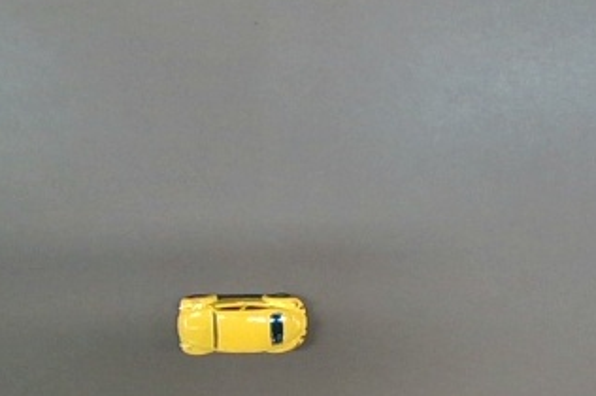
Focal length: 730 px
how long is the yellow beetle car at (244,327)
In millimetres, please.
Approx. 106 millimetres
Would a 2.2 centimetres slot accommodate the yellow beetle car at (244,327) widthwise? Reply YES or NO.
NO
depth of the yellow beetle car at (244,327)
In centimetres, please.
Approx. 58.0 centimetres
